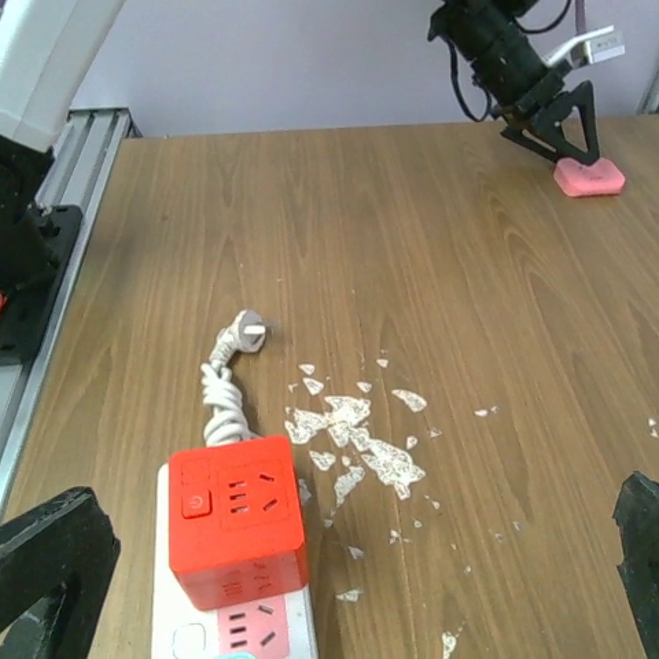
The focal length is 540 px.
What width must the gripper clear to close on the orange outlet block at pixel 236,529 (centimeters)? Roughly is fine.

6 cm

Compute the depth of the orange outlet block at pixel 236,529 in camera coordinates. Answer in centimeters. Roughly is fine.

24 cm

